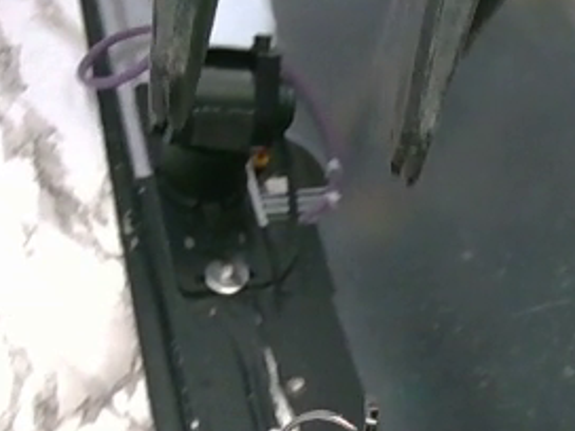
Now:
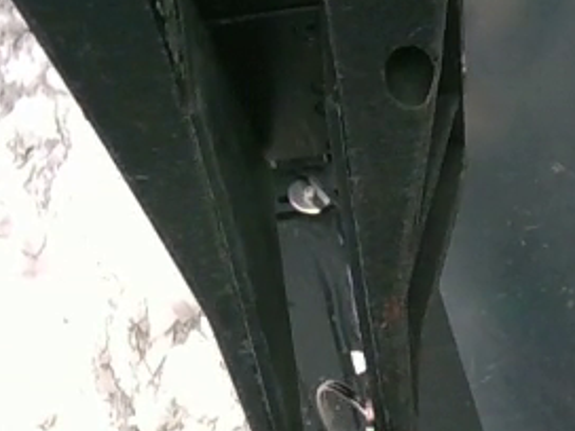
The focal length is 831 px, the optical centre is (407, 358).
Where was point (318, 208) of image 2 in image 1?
[235, 287]
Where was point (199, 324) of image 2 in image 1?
[111, 402]
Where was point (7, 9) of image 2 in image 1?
out of view
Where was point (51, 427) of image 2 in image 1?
out of view
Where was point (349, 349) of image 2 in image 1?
[267, 428]
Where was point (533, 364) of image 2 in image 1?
out of view
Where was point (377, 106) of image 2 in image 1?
moved
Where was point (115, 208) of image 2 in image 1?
[23, 283]
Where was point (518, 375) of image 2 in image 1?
out of view
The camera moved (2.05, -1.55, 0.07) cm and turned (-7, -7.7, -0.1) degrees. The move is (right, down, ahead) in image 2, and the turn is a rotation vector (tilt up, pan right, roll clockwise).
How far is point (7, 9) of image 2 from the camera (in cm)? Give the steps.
Match in image 1: out of view, so can't triangulate
Depth by eye ≈ 61.7 cm
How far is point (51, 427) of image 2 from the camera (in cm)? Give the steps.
Match in image 1: out of view, so can't triangulate
Depth by eye ≈ 50.9 cm
